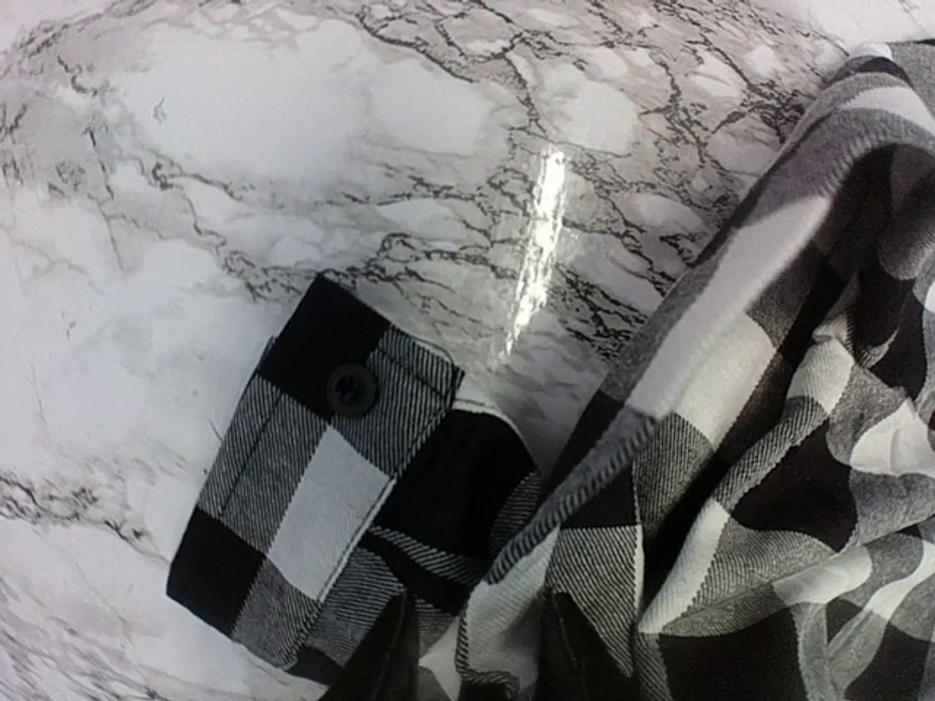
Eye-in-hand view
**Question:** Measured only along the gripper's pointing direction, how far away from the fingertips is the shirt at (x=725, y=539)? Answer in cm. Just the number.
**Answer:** 1.3

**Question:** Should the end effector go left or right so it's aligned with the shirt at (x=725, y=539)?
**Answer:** right

